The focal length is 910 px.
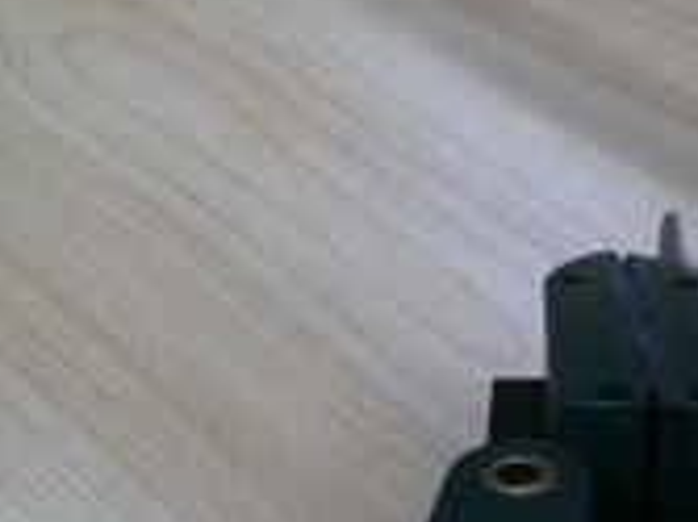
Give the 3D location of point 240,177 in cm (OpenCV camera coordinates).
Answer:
(-1.6, -1.3, 14.8)

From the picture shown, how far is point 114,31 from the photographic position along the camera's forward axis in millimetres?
173

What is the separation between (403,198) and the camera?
0.456 ft

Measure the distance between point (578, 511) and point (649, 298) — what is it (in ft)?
0.106

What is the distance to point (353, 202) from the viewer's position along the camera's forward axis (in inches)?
5.54

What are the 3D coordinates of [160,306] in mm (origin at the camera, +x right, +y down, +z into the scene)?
(-26, 7, 138)

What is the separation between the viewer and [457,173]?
140mm

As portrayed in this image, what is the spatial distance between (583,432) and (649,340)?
0.051 ft

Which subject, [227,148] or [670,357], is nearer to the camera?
[670,357]

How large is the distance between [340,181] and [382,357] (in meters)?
0.032

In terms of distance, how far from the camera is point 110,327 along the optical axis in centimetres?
13.8

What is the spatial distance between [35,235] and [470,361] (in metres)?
0.071

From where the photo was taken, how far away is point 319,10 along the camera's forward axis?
16.6 centimetres

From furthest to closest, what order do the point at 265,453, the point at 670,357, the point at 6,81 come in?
the point at 6,81 > the point at 265,453 > the point at 670,357

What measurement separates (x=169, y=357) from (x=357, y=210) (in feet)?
0.111

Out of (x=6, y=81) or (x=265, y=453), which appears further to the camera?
(x=6, y=81)

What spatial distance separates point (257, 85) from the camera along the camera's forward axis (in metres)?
0.159

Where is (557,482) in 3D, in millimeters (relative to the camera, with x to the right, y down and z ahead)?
(16, 17, 68)

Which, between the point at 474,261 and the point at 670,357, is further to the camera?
the point at 474,261

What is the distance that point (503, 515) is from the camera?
2.56 inches

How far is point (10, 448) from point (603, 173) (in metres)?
0.090

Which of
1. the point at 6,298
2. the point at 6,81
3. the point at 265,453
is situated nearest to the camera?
the point at 265,453

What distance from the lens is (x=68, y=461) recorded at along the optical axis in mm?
127
